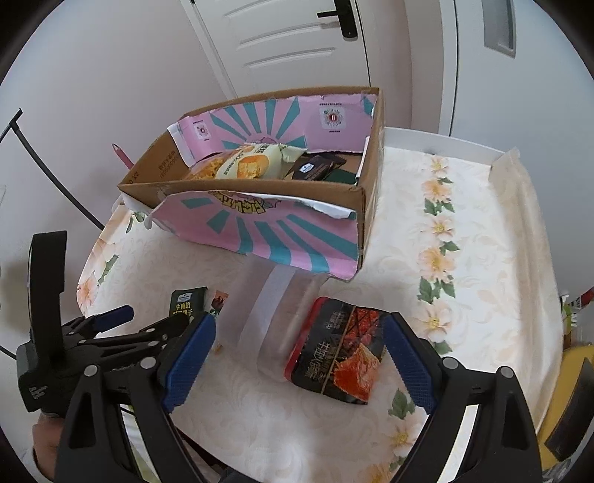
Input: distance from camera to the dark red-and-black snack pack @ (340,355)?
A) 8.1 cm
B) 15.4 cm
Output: B
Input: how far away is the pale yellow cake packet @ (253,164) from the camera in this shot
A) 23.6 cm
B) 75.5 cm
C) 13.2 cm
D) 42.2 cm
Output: A
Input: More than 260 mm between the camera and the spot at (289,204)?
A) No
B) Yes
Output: A
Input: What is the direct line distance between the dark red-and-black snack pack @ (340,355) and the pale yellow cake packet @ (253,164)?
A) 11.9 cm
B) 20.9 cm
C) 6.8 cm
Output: B
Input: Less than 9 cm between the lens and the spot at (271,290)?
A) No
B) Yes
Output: A
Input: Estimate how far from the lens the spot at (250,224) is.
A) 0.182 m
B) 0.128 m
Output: A
